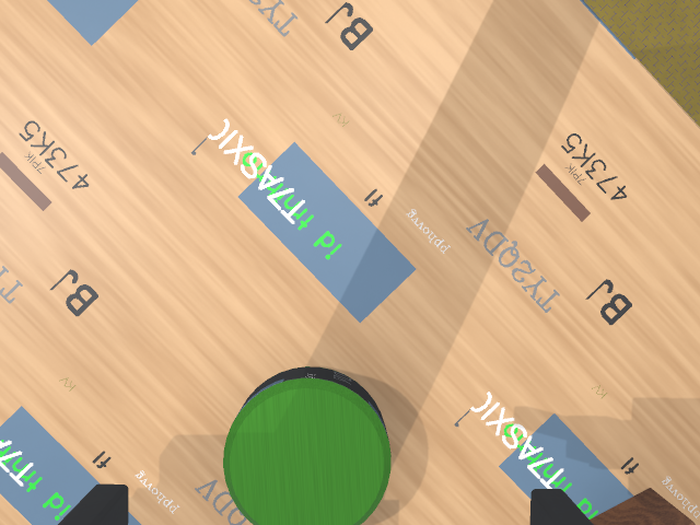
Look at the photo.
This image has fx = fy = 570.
**Question:** Range to the can @ (307, 451)? Measure in mm.
**Answer:** 283

**Question:** Point (567, 225) is how far from the camera? Measure in mm.
**Answer:** 316

**Question:** Could you estimate how far point (518, 16) is from the camera? Measure in mm.
**Answer:** 311

**Question:** Tell me the distance from the camera to point (584, 189). Measure in mm.
**Answer:** 315

**Question:** At what distance from the camera does point (445, 483) appear? Measure in mm.
**Answer:** 320

**Question:** What depth does the camera see point (142, 384) at? Measure in mm.
**Answer:** 315

**Question:** How much distance separates the camera from point (347, 259)? Measure in mm.
**Answer:** 314

**Question:** Quick one: depth of point (556, 108)? Measure in mm.
**Answer:** 313

